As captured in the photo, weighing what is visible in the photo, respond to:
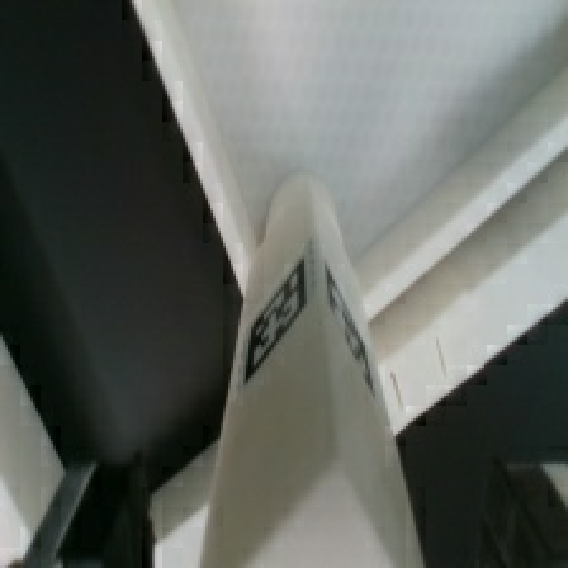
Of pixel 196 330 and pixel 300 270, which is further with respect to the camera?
pixel 196 330

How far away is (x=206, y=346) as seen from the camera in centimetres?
20.2

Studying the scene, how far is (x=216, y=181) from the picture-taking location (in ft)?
0.53

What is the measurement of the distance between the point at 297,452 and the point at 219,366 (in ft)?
0.47

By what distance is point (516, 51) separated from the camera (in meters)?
0.17

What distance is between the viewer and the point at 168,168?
185 millimetres

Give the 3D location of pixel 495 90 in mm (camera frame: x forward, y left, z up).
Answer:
(177, -91, 47)

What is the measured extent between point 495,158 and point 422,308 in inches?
1.86

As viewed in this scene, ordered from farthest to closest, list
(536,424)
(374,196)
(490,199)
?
(536,424), (374,196), (490,199)

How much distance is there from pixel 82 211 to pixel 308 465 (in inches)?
6.49

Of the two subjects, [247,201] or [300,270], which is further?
[247,201]

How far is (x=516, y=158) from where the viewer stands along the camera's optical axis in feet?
0.55

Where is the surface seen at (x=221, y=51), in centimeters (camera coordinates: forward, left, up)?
(17.4, 2.9, 5.6)

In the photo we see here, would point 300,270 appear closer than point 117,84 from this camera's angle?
Yes

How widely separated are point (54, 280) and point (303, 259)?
14.3cm

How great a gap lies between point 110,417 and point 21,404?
0.04 m

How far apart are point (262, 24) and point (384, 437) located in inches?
4.69

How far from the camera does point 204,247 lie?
0.631 ft

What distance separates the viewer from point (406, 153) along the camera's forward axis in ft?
0.60

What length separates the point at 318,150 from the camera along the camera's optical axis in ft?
0.60

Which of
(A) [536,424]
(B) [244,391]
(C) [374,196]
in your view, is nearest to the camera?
(B) [244,391]

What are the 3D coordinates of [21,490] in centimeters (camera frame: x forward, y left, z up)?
(18.8, 12.5, -5.6)

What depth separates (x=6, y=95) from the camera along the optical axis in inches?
7.00
